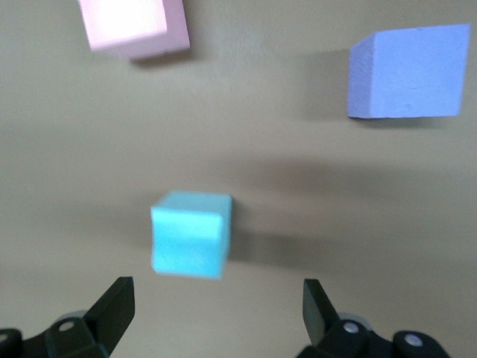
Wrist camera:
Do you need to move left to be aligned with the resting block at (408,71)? No
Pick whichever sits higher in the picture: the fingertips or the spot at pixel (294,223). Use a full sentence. In the picture, the spot at pixel (294,223) appears higher than the fingertips.
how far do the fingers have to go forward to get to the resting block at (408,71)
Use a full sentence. The remaining forward travel before the fingers are even with the resting block at (408,71) is 54 millimetres.
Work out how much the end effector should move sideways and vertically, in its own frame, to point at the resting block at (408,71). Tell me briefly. It's 130 millimetres to the right and 132 millimetres up.
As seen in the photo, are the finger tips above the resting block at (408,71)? No.
